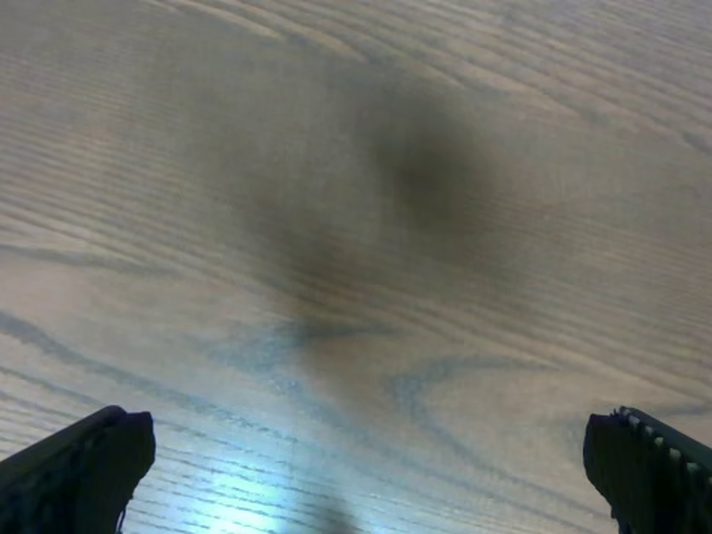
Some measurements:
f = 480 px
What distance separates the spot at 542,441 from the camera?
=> Around 29.2 cm
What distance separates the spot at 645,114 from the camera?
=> Around 34.8 cm
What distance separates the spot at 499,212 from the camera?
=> Around 32.4 cm
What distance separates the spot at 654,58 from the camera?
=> Around 36.0 cm
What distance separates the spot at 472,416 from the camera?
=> Around 29.4 cm
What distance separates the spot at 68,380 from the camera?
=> Around 28.6 cm
